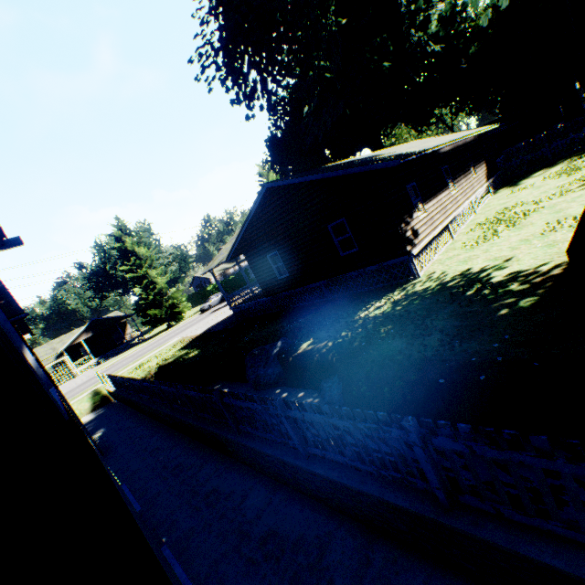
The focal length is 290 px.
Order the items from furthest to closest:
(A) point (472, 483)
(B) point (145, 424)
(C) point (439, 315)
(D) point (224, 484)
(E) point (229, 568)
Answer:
(B) point (145, 424)
(C) point (439, 315)
(D) point (224, 484)
(E) point (229, 568)
(A) point (472, 483)

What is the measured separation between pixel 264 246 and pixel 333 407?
1390 cm

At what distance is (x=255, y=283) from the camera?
49.0 metres

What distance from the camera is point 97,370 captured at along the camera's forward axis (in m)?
38.1

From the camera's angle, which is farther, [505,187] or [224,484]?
[505,187]

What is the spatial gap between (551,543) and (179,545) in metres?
6.70

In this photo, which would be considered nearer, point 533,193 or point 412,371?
point 412,371

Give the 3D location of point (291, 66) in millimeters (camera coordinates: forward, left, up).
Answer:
(9500, 45, 7348)

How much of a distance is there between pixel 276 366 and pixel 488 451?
8776 mm

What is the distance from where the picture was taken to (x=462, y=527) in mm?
3283

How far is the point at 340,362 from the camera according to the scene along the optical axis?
27.5 feet

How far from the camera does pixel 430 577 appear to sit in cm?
381

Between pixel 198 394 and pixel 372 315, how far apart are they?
6.33 m

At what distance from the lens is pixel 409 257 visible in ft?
39.1

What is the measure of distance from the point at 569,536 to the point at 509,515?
1.46ft

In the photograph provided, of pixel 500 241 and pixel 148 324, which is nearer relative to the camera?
pixel 500 241

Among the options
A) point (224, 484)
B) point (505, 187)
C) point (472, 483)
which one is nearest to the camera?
point (472, 483)

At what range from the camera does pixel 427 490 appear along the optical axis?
142 inches

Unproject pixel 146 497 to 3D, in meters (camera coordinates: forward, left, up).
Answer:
(8.43, 4.20, -5.91)

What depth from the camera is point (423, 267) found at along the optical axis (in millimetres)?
12539

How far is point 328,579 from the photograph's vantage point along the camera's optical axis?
4.34 m

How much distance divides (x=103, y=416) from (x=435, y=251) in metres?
22.5

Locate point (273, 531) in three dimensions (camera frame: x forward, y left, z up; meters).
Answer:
(5.50, 0.35, -4.49)
